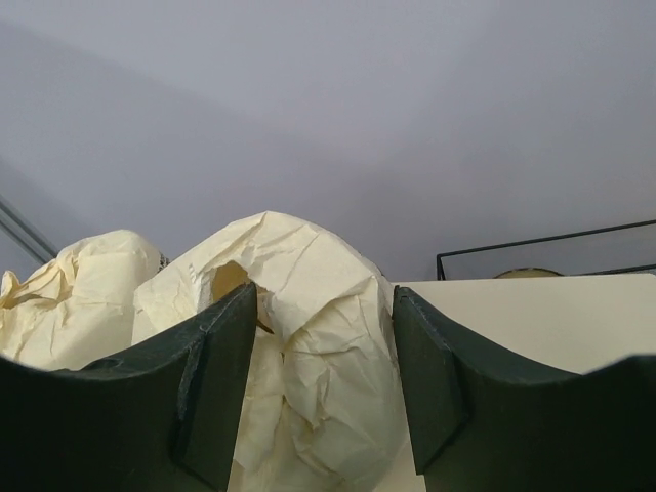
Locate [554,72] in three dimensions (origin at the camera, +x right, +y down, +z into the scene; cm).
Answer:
(24.1, -18.6, 42.6)

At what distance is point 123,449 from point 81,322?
0.617 feet

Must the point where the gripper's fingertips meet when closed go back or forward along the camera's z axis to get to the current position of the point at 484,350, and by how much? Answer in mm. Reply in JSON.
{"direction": "back", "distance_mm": 65}

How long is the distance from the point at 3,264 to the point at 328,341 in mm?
772

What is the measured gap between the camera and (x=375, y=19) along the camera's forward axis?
1.379ft

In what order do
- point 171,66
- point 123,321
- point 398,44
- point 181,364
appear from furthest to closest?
point 171,66 > point 398,44 > point 123,321 > point 181,364

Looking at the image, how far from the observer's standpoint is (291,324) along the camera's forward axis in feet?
0.433

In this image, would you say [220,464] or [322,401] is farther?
[322,401]

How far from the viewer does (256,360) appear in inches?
5.59

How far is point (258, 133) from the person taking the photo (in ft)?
1.715

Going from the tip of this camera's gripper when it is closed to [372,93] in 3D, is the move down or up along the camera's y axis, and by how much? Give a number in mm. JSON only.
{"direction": "up", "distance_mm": 196}

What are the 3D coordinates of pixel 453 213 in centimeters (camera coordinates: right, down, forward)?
(17.3, -4.4, 56.0)

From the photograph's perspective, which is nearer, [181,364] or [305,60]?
[181,364]

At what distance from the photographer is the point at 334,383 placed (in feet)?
0.434

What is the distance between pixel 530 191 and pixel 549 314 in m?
0.318

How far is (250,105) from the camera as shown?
0.499m

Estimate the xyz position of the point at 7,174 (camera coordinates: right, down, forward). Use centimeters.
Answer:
(-50.6, -11.1, 62.4)

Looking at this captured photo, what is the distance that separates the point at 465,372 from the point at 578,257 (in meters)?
0.615

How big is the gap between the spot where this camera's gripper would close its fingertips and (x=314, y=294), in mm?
15

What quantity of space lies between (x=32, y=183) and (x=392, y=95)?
57.6cm

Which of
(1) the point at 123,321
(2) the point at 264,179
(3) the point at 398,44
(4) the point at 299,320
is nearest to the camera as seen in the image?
(4) the point at 299,320

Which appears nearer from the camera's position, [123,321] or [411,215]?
[123,321]

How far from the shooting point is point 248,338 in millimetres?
131

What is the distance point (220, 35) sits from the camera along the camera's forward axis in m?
0.451

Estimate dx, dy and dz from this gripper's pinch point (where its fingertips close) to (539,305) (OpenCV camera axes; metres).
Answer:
(0.138, 0.021, 0.106)

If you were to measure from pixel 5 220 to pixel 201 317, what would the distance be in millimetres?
761

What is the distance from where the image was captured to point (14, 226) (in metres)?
0.678
